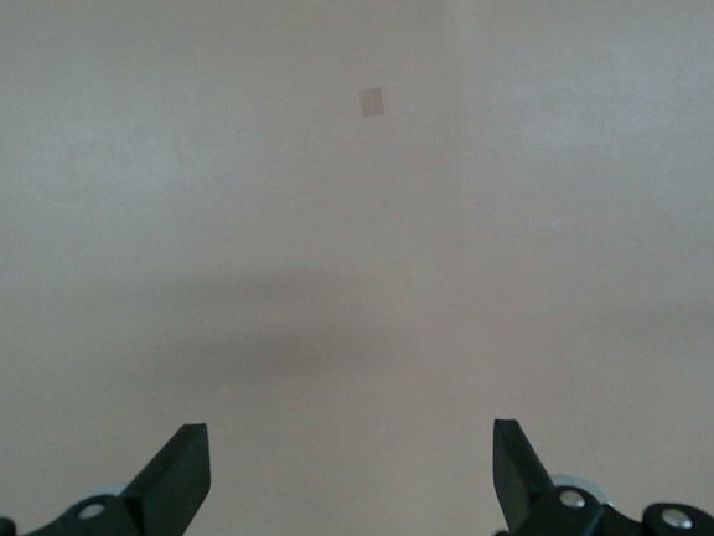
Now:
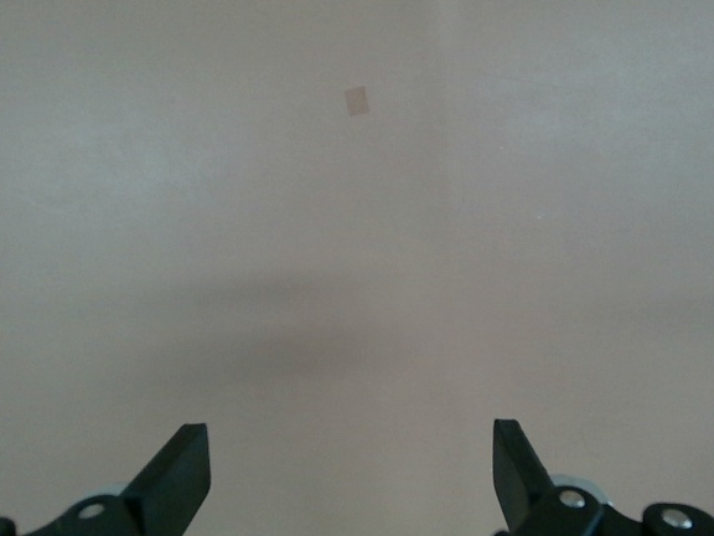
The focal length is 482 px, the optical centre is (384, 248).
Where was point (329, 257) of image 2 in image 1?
[339, 259]
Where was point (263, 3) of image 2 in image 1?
[279, 0]
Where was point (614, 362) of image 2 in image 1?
[624, 372]
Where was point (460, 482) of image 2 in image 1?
[465, 489]
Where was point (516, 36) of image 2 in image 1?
[534, 40]
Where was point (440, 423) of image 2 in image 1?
[447, 430]
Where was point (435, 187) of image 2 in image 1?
[449, 191]
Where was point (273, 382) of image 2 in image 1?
[278, 384]
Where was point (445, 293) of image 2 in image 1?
[456, 298]
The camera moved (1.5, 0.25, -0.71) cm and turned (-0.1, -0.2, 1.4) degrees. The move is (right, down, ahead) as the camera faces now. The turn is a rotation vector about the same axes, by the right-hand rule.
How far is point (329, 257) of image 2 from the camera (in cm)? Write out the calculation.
Same point in image 1: (339, 259)
Lens distortion: small
With the camera's turn undone = (339, 259) rotated by (0.1, 0.2, -1.4) degrees = (341, 259)
Disparity in x = 341 − 329 = 12 px
Pixels from centre = 341 − 384 = -43 px
Depth = (focal length × move right − pixels from centre × move ahead) ÷ disparity = (482 × 1.5 − (-43) × (-0.71)) ÷ 12 = (723 − 30.53) ÷ 12 = 692.47 ÷ 12 = 57.7 cm
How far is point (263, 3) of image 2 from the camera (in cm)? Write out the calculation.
Same point in image 1: (279, 0)
Lens distortion: small
With the camera's turn undone = (279, 0) rotated by (0.1, 0.2, -1.4) degrees = (275, 2)
Disparity in x = 275 − 263 = 12 px
Pixels from centre = 275 − 384 = -109 px
Depth = (focal length × move right − pixels from centre × move ahead) ÷ disparity = (482 × 1.5 − (-109) × (-0.71)) ÷ 12 = (723 − 77.39) ÷ 12 = 645.61 ÷ 12 = 53.8 cm
